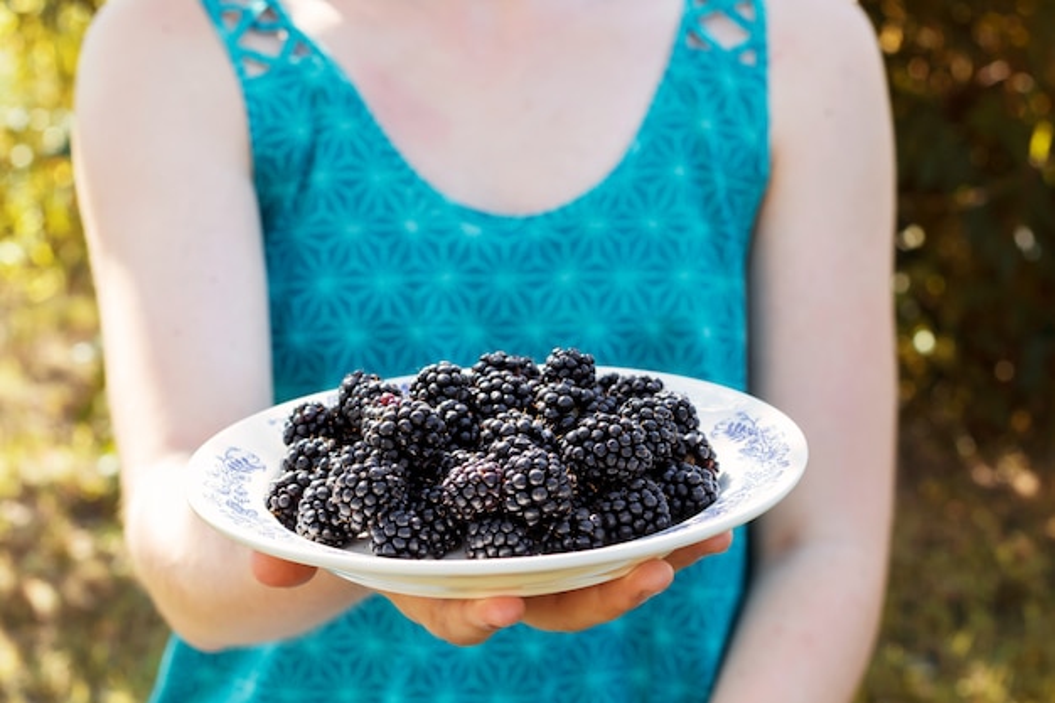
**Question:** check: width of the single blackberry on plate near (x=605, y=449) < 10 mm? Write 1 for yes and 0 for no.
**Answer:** 0

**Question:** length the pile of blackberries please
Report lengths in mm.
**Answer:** 147 mm

